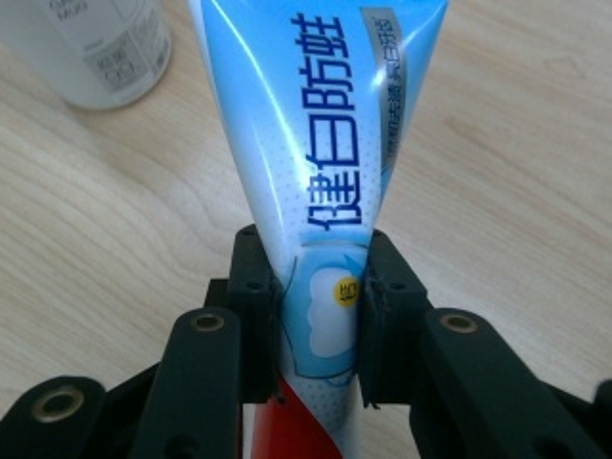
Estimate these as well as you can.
farthest of the spot at <565, 173> and the toothpaste tube at <316, 163> = The spot at <565, 173>.
depth at the spot at <375, 423> = 185 millimeters.
the spot at <77, 111> depth value = 210 millimeters.
straight-line distance the spot at <169, 27> to the toothpaste tube at <316, 163> = 177 millimeters.
depth at the spot at <385, 360> = 78 millimeters.
